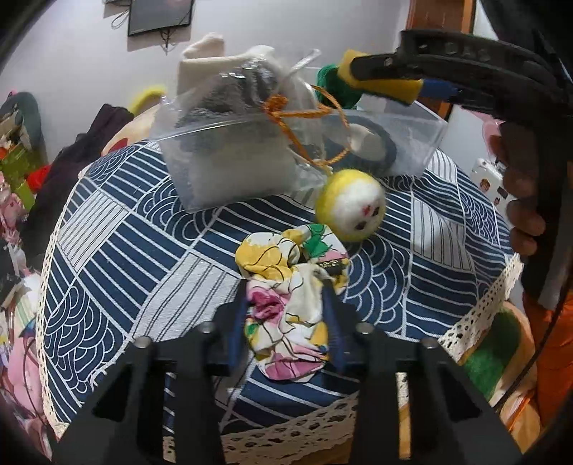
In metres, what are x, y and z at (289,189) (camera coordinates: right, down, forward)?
(0.002, -0.034, 0.176)

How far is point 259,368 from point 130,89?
1600mm

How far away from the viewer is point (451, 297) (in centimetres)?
12.5

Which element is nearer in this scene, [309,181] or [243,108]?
[243,108]

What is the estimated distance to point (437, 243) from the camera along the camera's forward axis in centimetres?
15.8

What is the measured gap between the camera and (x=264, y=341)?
3.63 inches

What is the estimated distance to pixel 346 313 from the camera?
90mm

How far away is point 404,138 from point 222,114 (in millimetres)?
154

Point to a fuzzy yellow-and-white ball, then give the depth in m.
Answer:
[351, 204], 0.125 m

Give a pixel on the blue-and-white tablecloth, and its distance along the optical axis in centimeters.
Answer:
(118, 250), 12.9 centimeters

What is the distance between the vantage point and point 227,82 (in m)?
0.092

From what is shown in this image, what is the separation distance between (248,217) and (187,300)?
0.075 m

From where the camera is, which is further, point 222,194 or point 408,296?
point 222,194

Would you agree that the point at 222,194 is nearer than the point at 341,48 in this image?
Yes

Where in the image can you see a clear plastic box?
(411, 143)

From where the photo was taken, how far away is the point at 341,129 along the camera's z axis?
0.137 meters

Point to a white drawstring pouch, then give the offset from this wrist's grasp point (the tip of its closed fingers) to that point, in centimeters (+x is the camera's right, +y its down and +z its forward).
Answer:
(230, 74), offset (-2.9, -11.5, -4.2)

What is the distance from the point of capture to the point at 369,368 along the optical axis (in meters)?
0.058

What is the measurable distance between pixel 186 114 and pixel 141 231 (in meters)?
0.095

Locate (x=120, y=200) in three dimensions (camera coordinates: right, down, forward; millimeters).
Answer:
(-153, -28, 158)

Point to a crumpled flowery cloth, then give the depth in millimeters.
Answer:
[290, 283], 106 millimeters

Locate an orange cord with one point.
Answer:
[302, 114]

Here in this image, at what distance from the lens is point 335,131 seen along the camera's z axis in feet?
0.452
